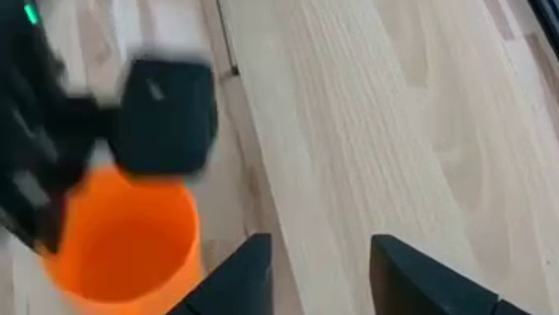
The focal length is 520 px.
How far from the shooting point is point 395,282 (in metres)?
0.09

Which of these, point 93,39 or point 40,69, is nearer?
point 40,69

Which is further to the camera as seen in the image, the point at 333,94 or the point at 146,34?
the point at 146,34

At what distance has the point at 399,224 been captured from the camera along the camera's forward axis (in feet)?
1.13

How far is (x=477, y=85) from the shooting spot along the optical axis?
0.38 m

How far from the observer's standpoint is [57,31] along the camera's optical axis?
1.938 ft

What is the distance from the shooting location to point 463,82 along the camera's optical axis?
381 mm

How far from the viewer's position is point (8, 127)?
0.596 feet

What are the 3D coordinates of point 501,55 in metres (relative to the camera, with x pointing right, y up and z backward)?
(0.166, 0.076, -0.389)

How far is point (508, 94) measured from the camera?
37.7cm

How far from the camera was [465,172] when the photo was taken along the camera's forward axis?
0.36m

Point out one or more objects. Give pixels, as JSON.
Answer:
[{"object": "mug", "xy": [121, 257]}]

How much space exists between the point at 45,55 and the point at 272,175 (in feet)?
0.58

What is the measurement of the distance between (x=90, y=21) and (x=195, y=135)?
0.43m

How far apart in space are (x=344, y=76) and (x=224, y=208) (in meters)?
0.19

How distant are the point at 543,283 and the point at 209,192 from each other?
0.998 ft

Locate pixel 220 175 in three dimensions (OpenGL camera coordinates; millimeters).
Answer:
(-58, -18, -520)

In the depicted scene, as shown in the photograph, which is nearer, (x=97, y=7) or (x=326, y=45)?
(x=326, y=45)
